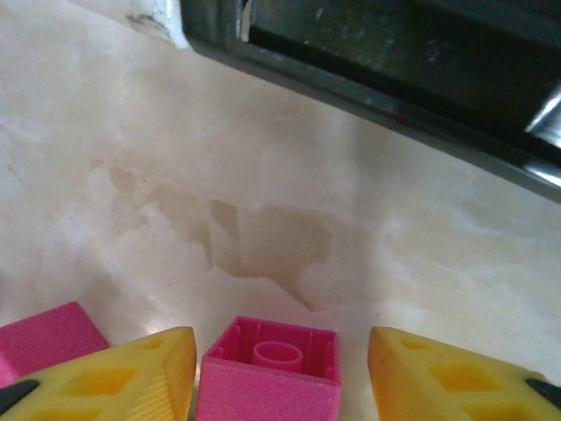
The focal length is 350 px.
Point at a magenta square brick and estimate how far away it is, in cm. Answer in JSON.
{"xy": [272, 368], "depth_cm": 7.9}
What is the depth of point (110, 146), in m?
0.114
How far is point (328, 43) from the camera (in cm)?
7.0
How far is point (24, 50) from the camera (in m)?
0.118
